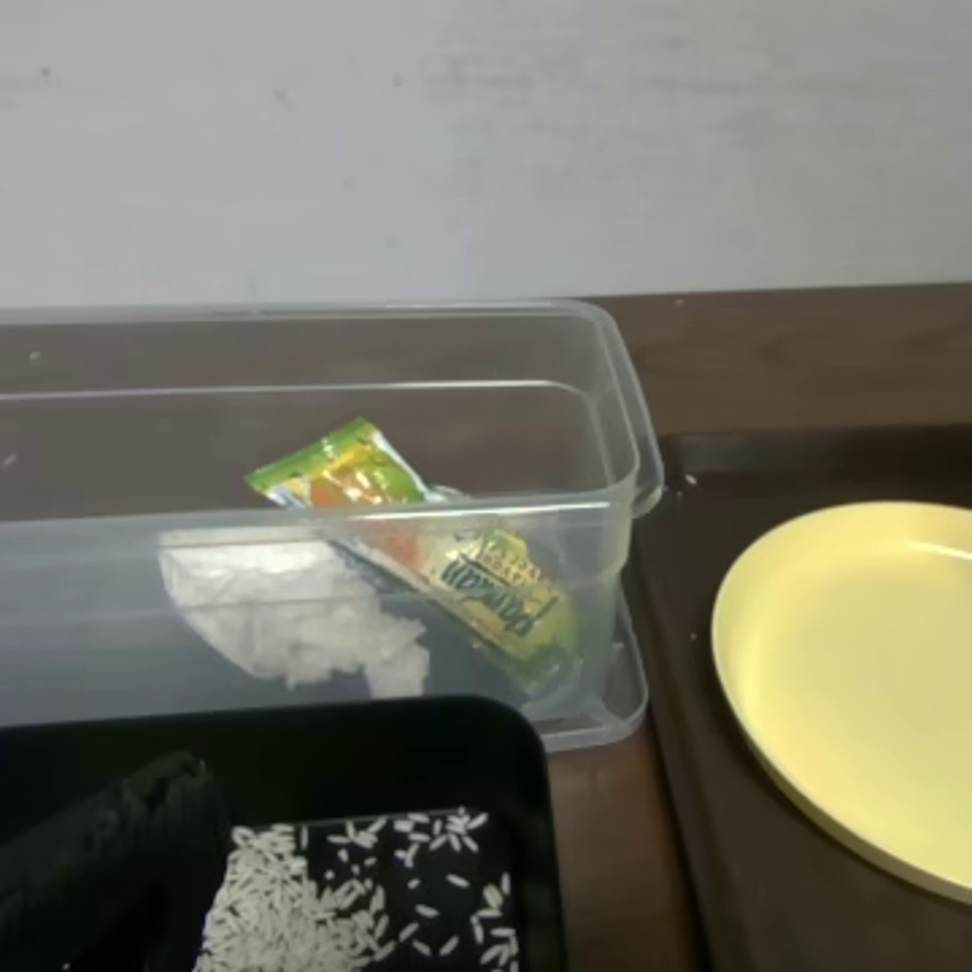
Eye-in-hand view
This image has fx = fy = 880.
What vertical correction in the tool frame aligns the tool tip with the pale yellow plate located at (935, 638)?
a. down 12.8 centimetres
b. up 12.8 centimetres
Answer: a.
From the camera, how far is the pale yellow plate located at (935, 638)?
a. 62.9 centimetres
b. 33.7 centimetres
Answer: b.
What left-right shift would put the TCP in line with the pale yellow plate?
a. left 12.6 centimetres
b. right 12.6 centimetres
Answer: b.
